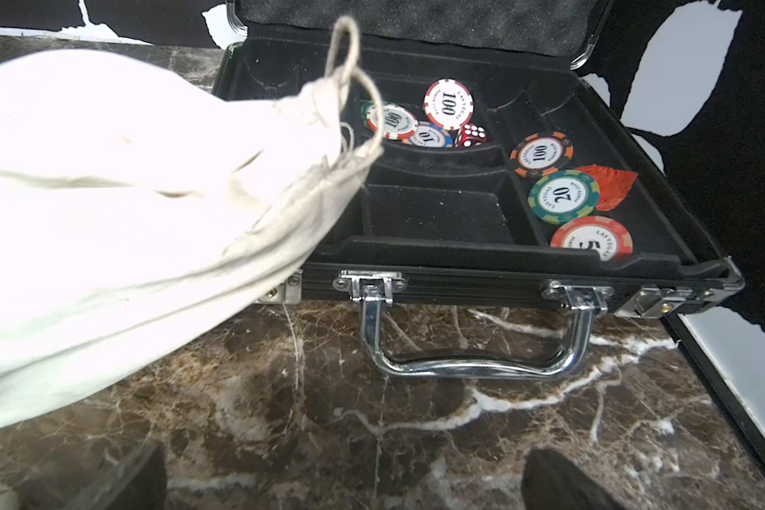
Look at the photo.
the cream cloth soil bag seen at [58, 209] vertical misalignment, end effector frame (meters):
0.055 up
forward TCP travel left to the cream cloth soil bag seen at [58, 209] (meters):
0.026
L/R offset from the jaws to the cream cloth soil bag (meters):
0.072 left
